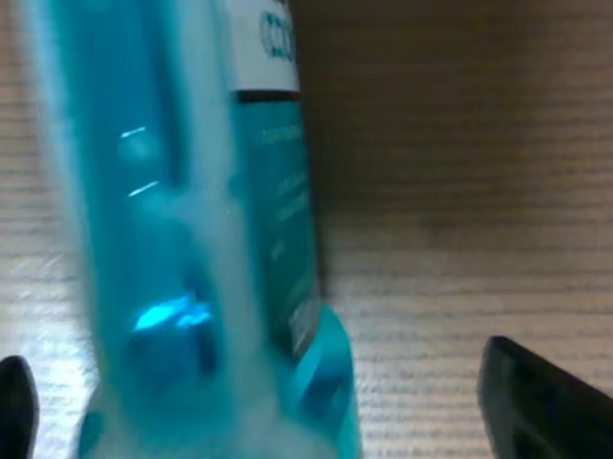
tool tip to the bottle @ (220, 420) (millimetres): 40
